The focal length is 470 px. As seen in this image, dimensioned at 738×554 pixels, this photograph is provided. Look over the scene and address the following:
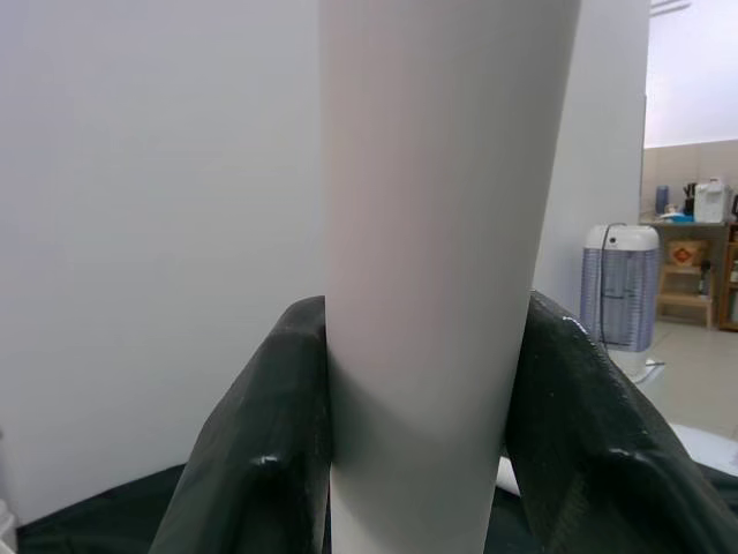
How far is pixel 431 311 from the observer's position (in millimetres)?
63

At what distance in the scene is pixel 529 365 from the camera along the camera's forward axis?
7.5 cm

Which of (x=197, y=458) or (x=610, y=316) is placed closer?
(x=197, y=458)

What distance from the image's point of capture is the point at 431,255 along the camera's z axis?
6.1 cm

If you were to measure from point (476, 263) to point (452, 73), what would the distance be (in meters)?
0.02

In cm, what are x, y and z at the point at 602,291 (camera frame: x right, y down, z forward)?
(49.9, 2.5, 100.3)

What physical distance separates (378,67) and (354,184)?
1.5cm

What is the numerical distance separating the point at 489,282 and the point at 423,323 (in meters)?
0.01

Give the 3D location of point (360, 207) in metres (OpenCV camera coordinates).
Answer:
(-0.002, -0.010, 0.063)

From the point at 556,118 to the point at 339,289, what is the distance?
0.126 feet

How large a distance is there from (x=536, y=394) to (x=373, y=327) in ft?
0.09

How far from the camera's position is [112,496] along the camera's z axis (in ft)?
1.65

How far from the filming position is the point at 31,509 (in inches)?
18.98

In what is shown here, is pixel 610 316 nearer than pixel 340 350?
No

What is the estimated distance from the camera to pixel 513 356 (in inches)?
2.86

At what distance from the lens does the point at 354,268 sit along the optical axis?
6.5 cm

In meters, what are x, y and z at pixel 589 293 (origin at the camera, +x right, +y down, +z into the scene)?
(0.480, 0.031, 1.023)

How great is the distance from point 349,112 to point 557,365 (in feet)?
0.15

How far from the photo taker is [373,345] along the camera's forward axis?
66 mm

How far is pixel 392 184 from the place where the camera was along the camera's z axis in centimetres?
6.0

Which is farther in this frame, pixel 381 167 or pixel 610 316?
pixel 610 316
